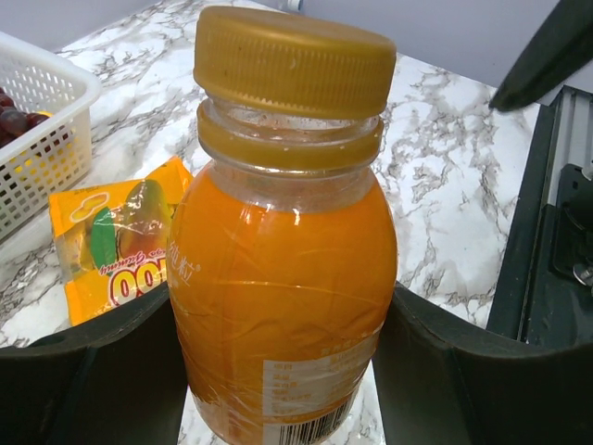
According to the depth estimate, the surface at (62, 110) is 32.3 cm from the camera.
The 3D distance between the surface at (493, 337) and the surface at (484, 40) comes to 71.0 cm.
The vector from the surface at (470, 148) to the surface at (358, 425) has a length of 40.0 cm.
